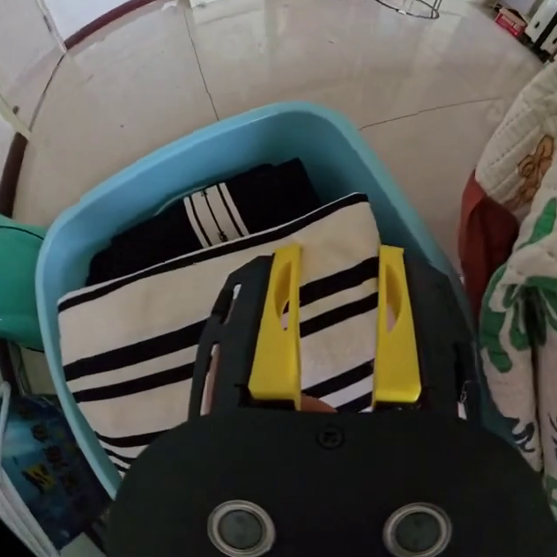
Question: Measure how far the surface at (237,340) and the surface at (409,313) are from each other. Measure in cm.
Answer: roughly 6.0 cm

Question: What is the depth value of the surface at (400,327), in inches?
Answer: The depth is 3.0 in.

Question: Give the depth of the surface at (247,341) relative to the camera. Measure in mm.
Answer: Its depth is about 83 mm.

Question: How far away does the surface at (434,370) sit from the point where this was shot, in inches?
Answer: Roughly 2.4 in from the viewpoint.

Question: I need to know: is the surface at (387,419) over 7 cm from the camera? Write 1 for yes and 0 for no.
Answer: 0

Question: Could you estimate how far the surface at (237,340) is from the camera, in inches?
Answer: Around 3.3 in.

